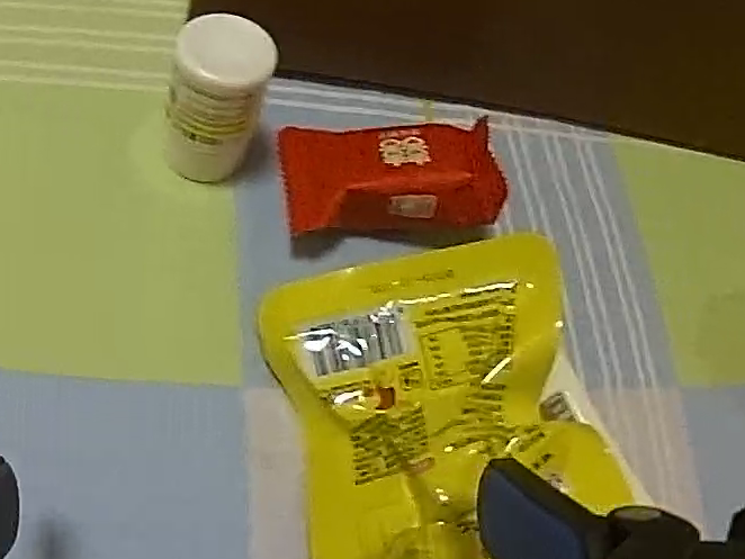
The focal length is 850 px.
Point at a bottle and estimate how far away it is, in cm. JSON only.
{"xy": [225, 60], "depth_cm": 21.8}
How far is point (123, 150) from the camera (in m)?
0.254
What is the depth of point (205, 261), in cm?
24.1
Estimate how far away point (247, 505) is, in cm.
21.0
